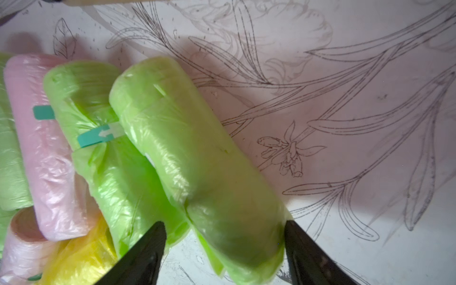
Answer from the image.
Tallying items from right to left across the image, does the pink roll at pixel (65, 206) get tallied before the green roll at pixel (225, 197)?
No.
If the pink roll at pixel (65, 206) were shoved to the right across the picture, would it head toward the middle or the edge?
The middle.
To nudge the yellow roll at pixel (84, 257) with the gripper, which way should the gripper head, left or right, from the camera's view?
Left.
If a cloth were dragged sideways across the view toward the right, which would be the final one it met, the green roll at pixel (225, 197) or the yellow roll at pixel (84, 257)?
The green roll.
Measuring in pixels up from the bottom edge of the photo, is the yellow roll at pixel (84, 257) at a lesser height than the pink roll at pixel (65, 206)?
Yes.
